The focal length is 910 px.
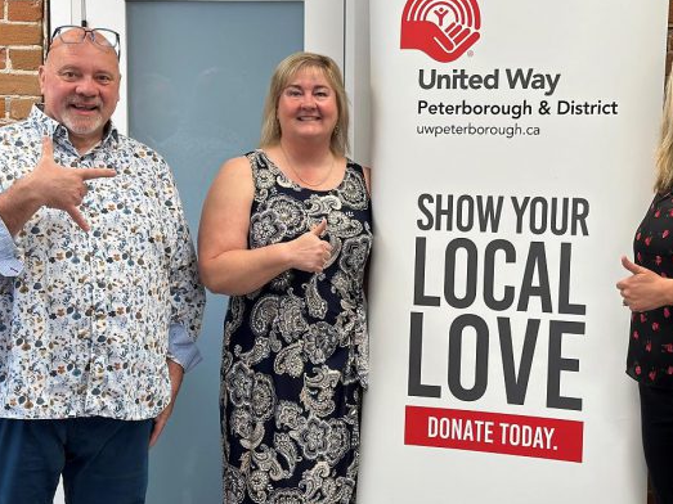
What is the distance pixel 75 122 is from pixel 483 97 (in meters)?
0.99

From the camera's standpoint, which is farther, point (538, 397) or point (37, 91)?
point (37, 91)

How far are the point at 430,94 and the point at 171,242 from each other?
0.75m

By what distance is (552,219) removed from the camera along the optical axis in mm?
2278

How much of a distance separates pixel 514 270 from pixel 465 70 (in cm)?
52

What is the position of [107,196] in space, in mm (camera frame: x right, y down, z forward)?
(-513, -126, 2072)

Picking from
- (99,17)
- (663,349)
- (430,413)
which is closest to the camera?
(663,349)

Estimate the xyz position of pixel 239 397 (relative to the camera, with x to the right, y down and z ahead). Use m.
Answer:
(-0.24, 0.36, 2.30)

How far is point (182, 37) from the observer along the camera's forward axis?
2.93 meters

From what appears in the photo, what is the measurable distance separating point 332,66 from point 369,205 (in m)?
0.37

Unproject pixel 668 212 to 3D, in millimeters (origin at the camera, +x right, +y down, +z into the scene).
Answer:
(743, -88, 2013)

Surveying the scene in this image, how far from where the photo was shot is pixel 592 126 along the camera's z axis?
224 cm

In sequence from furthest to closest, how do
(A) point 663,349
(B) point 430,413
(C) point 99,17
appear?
(C) point 99,17 > (B) point 430,413 > (A) point 663,349

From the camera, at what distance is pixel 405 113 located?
2.35 m

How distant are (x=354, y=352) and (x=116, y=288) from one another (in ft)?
2.09

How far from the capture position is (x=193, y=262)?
2.33 metres

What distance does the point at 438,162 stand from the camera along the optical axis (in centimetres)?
233

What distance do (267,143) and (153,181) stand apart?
35 cm

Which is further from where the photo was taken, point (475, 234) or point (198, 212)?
point (198, 212)

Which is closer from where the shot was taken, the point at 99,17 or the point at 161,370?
the point at 161,370

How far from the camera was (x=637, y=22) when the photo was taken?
2190 millimetres

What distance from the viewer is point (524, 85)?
7.45ft

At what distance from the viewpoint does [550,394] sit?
229 cm
